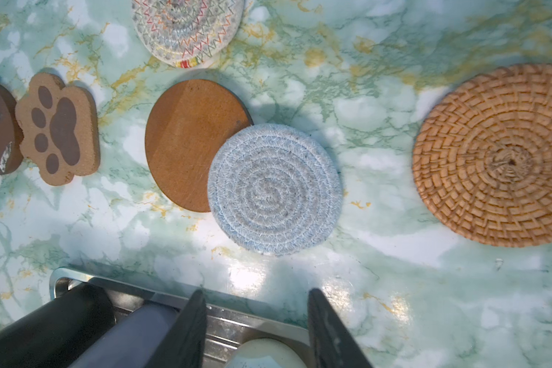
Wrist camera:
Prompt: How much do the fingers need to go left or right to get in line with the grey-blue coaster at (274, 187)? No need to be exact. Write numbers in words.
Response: two centimetres right

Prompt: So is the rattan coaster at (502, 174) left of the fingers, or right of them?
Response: right

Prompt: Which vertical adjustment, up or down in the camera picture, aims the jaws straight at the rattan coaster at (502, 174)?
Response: up

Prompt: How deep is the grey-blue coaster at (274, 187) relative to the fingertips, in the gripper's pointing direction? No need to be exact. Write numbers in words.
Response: eleven centimetres

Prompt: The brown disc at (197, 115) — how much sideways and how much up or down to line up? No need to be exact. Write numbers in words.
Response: five centimetres left; three centimetres up

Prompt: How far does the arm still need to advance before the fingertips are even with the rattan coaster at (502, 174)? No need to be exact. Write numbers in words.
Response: eight centimetres

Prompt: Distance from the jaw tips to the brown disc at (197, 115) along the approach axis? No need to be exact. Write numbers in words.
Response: fourteen centimetres

